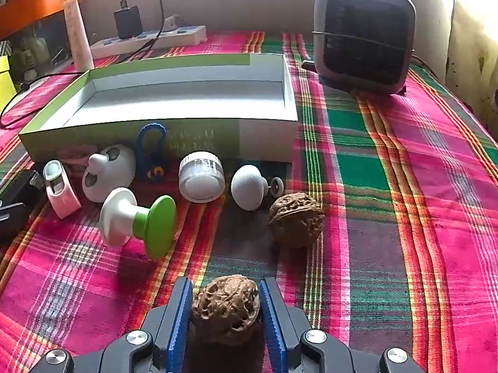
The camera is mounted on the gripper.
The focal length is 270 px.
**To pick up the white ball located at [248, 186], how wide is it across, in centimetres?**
That'd be about 2.1 centimetres.

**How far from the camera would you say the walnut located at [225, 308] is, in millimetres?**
It's roughly 98 millimetres from the lens.

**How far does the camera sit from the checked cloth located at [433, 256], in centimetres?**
It's roughly 13.0 centimetres from the lens.

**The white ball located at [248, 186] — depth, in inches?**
5.9 inches from the camera.

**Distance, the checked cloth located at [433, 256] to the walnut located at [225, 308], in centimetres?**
Somewhere around 13.2 centimetres.

